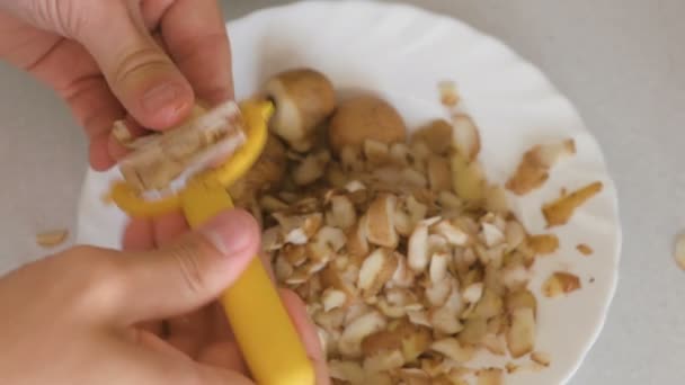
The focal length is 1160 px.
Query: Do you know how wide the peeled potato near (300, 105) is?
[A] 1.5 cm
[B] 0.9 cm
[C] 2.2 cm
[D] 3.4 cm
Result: D
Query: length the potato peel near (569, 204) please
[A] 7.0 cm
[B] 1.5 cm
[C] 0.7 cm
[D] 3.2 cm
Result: D
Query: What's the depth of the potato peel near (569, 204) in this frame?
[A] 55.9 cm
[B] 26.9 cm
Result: A
